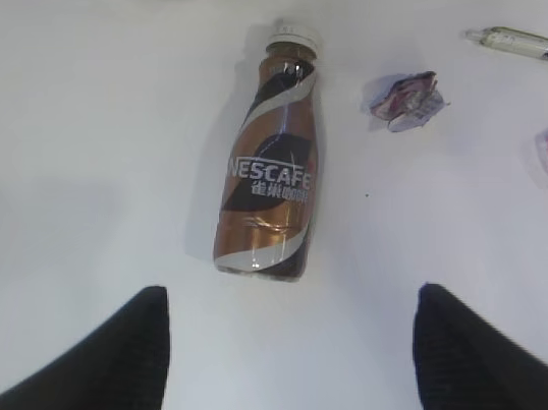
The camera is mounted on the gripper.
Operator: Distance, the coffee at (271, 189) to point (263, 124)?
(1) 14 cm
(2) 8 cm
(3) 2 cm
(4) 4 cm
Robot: (4) 4 cm
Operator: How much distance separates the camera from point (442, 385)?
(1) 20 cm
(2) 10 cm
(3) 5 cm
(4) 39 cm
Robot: (2) 10 cm
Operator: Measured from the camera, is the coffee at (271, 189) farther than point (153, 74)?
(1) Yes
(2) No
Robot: (2) No
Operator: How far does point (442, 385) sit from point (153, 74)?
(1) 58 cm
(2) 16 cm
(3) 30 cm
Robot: (3) 30 cm
